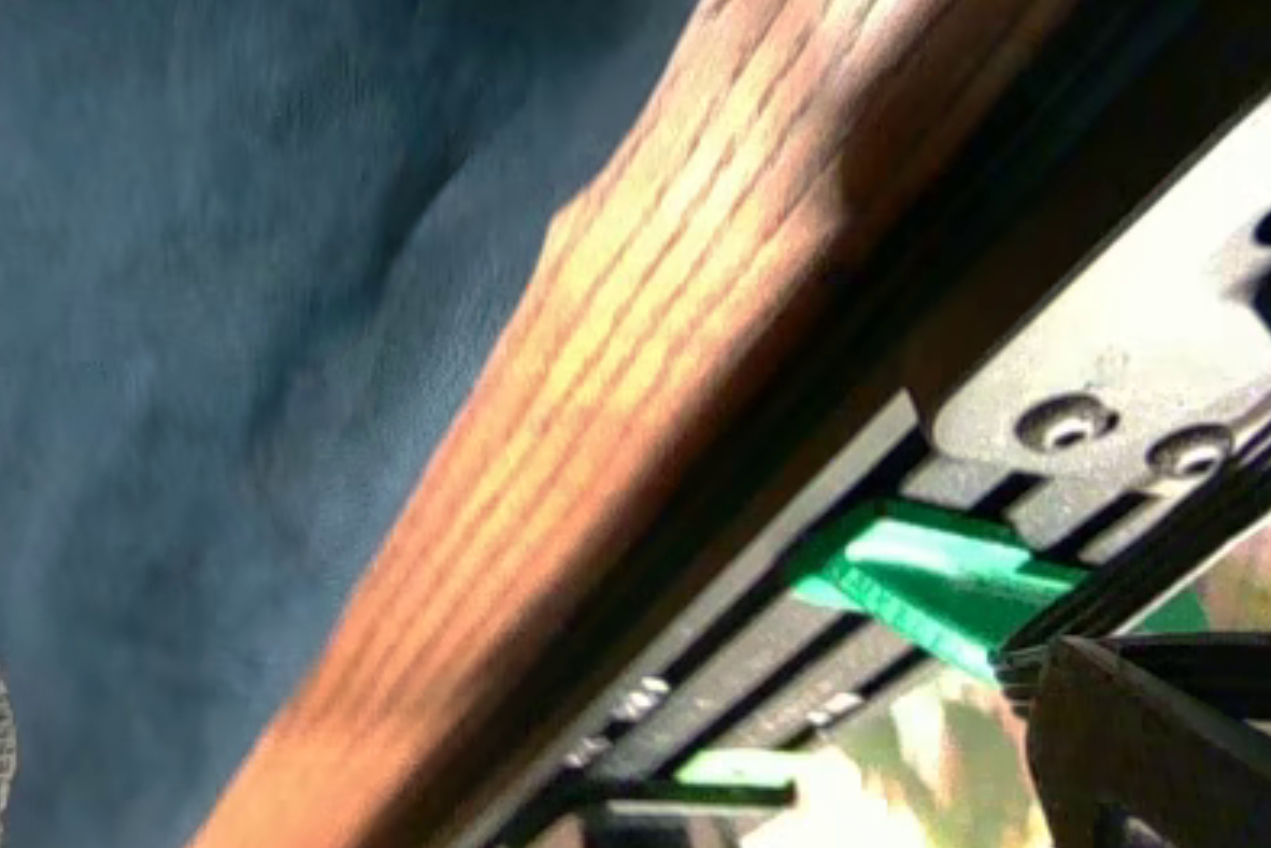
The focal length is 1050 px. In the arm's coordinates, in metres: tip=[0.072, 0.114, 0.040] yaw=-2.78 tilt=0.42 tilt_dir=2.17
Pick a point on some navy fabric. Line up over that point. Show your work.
Navy fabric: pixel (69, 95)
Spot straight below the gripper: (483, 405)
Gap right in the picture: about -0.039 m
Gap up in the picture: about 0.035 m
Picture right, in the arm's axes = (cos(yaw), sin(yaw)) = (cos(-2.78), sin(-2.78)) = (-0.935, -0.354)
Picture up, in the arm's axes = (-sin(yaw), cos(yaw)) = (0.354, -0.935)
Move = gap right * picture right + gap up * picture up = -0.039 * (-0.935, -0.354) + 0.035 * (0.354, -0.935) = (0.049, -0.019) m
Goal = tip + move = (0.072, 0.114) + (0.049, -0.019) = (0.121, 0.095) m
Distance to move = sqrt(0.049^2 + (-0.019)^2) = 0.053 m
Already lined up (within 0.02 m)? 0.053 >= 0.02, so no
